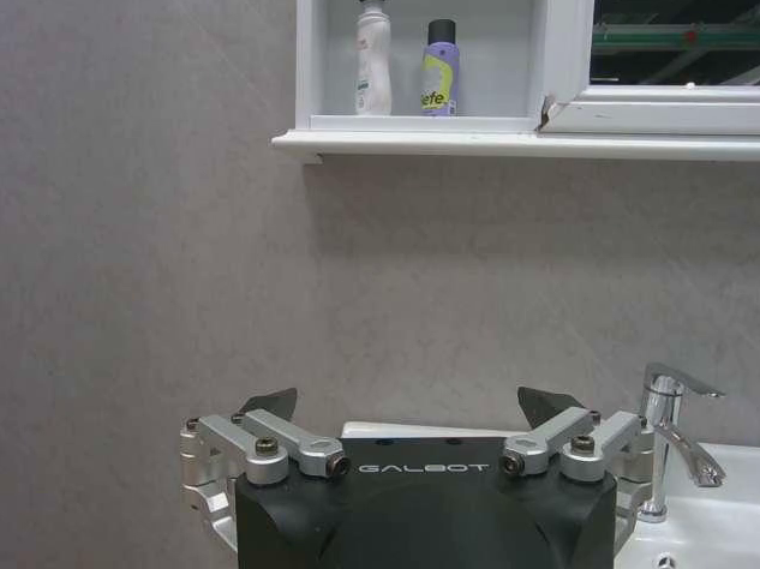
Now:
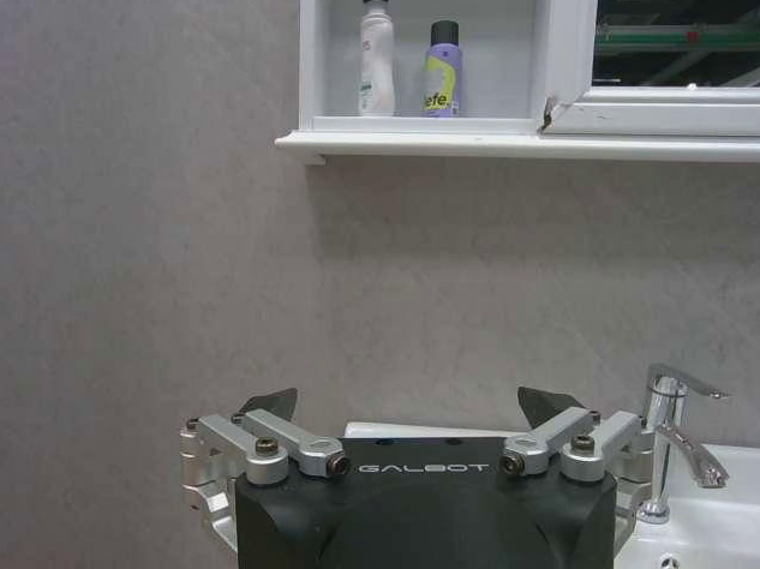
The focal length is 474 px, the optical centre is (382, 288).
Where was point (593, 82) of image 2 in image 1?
[591, 81]
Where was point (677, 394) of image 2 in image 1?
[675, 393]
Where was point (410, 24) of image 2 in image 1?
[406, 23]
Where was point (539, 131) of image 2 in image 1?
[537, 130]
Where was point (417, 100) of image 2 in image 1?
[414, 99]
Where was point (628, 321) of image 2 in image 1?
[626, 320]
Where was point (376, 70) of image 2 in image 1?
[373, 69]
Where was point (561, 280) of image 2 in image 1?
[559, 279]
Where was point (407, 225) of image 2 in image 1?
[405, 224]
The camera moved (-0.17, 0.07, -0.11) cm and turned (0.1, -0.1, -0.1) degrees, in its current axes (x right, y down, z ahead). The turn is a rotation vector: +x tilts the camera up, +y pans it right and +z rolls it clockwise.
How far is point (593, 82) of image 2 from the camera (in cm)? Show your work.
Same point in image 1: (591, 81)
Lens distortion: small
Without the rotation = (591, 81) rotated by (-0.1, 0.1, 0.1) degrees = (592, 82)
Disparity in x = 592 - 593 = -1 px, too small to triangulate
Estimated depth ≈ 52.5 cm
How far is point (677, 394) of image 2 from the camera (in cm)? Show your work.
Same point in image 1: (675, 393)
Lens distortion: small
Without the rotation = (675, 393) rotated by (-0.1, 0.1, 0.1) degrees = (676, 394)
Disparity in x = 676 - 677 = -1 px, too small to triangulate
Estimated depth ≈ 52.8 cm
